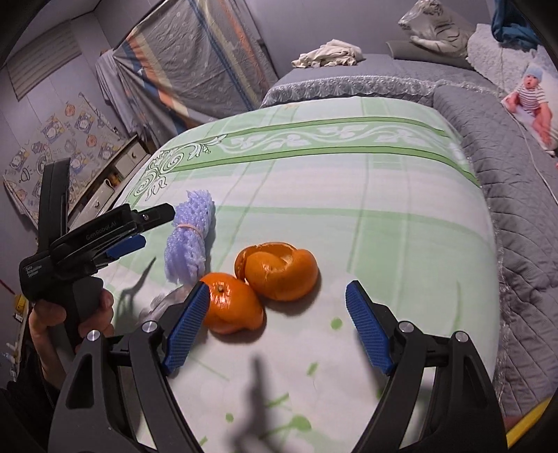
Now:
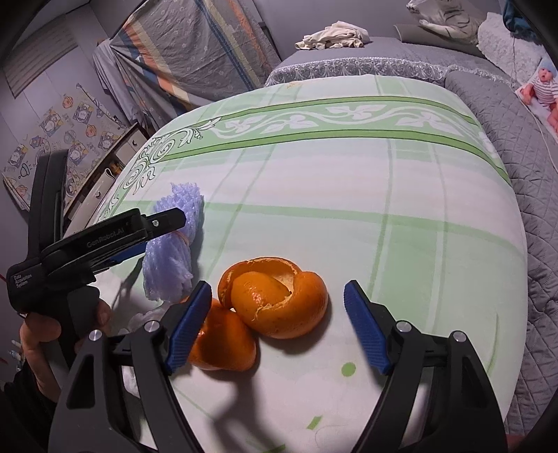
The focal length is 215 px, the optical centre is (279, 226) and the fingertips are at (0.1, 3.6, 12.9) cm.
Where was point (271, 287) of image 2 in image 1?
[276, 261]
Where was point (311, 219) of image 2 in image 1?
[304, 215]
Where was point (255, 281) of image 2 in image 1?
[263, 257]
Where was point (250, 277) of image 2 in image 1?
[260, 255]
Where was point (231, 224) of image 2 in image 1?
[240, 222]
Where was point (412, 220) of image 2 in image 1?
[383, 213]
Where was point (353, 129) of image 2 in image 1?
[339, 147]
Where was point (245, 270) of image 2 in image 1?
[255, 251]
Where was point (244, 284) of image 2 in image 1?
[255, 259]
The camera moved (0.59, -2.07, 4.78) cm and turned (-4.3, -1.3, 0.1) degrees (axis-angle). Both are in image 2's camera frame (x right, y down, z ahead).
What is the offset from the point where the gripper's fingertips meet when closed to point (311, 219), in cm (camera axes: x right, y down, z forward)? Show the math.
Match in image 1: (304, 215)
Lens distortion: small
Without the rotation = (304, 215) rotated by (4.3, 1.3, -0.1) degrees = (309, 199)
Parallax in y = 199 - 219 = -20 px
Pixels from centre = 199 - 226 = -27 px
Depth = (focal length * move down - pixels from centre * move ahead) / parallax = (215 * (-2.07) - (-27) * 4.78) / (-20) = (-445.05 - (-129.06)) / (-20) = -315.99 / (-20) = 15.8 cm
Right of the camera = (x - centre x) * depth / focal length = (311 - 279) * 15.8 / 215 = 2.4 cm
Down from the camera = (y - centre y) * depth / focal length = (219 - 226) * 15.8 / 215 = -0.5 cm
From the fingertips = (right, down, depth) - fingertips = (2.4, -0.5, 15.8) - (0.1, 3.6, 12.9) = (2.3, -4.1, 2.9) cm
Between the fingers? no
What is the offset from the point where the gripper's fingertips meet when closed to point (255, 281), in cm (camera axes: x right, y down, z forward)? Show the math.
Match in image 1: (263, 257)
Lens distortion: small
Without the rotation = (263, 257) rotated by (4.3, 1.3, -0.1) degrees = (268, 241)
Parallax in y = 241 - 281 = -40 px
Pixels from centre = 241 - 226 = 15 px
Depth = (focal length * move down - pixels from centre * move ahead) / parallax = (215 * (-2.07) - 15 * 4.78) / (-40) = (-445.05 - 71.7) / (-40) = -516.75 / (-40) = 12.9 cm
Right of the camera = (x - centre x) * depth / focal length = (255 - 279) * 12.9 / 215 = -1.4 cm
Down from the camera = (y - centre y) * depth / focal length = (281 - 226) * 12.9 / 215 = 3.3 cm
From the fingertips = (right, down, depth) - fingertips = (-1.4, 3.3, 12.9) - (0.1, 3.6, 12.9) = (-1.5, -0.3, 0.0) cm
Between the fingers? yes
